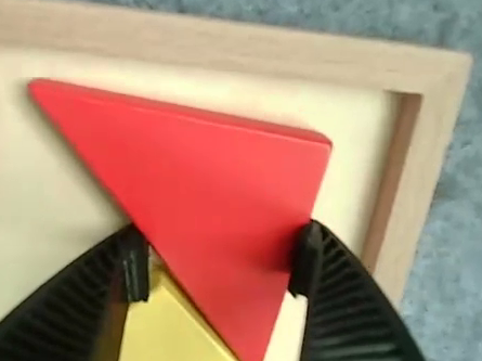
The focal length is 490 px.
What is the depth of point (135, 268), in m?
0.111
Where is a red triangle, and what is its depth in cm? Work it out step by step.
Location: (194, 172)
Edge pixels: (141, 230), (276, 124)
Apparent size = sqrt((276 - 141)^2 + (230 - 124)^2) = 172 px
True size: about 4.0 cm
Depth = focal length * true size / apparent size = 490 * 4.0 / 172 = 11.4 cm
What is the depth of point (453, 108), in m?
0.111
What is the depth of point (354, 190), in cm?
12.3
